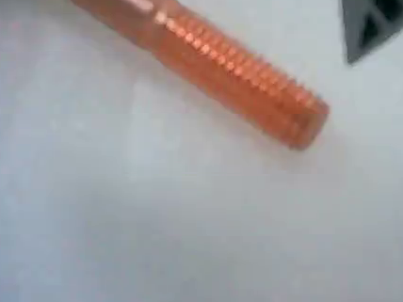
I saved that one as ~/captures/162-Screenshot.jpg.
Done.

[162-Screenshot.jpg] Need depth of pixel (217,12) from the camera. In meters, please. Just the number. 0.142
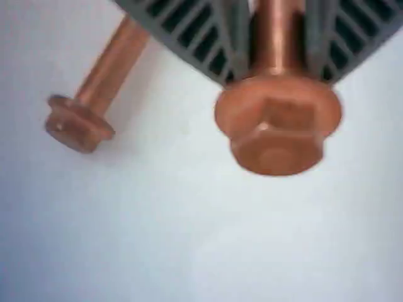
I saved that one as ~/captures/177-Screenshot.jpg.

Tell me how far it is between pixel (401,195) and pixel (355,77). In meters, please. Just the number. 0.087
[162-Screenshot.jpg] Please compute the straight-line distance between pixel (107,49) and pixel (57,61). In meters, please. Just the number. 0.018
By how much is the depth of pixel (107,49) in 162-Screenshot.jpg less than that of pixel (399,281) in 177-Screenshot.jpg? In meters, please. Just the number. 0.065
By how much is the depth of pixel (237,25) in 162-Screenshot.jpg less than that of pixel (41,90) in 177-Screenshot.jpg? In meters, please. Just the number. 0.068
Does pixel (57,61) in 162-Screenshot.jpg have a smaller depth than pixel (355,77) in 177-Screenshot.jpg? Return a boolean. True
